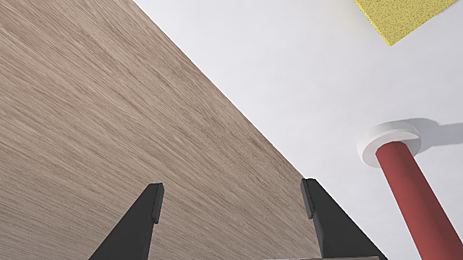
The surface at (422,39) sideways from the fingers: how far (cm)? 23cm to the right.
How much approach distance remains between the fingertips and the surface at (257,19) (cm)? 23cm.
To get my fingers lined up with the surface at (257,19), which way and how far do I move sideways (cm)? 3cm to the right.
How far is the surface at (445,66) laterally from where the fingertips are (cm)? 27cm to the right.
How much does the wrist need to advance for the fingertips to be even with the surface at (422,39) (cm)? 22cm.
